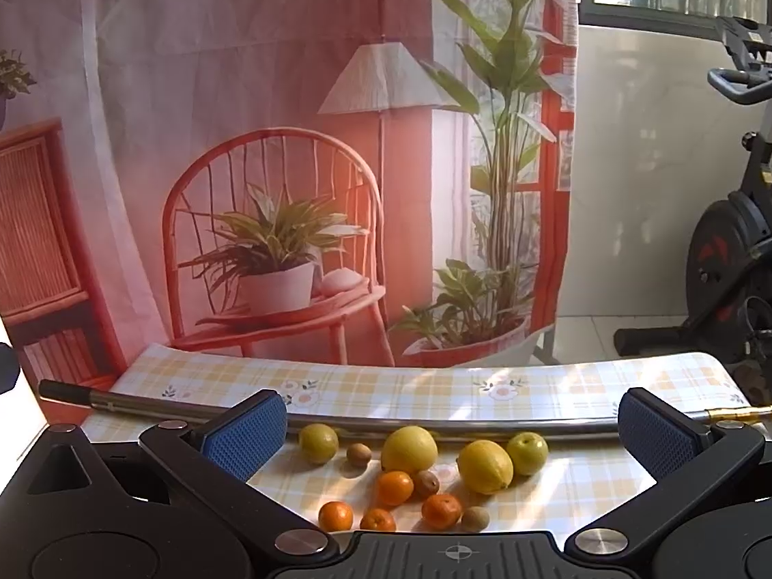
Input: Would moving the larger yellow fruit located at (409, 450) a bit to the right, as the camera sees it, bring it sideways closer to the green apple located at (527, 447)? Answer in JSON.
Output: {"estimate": "yes"}
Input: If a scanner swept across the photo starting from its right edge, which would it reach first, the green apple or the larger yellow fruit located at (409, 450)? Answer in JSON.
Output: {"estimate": "the green apple"}
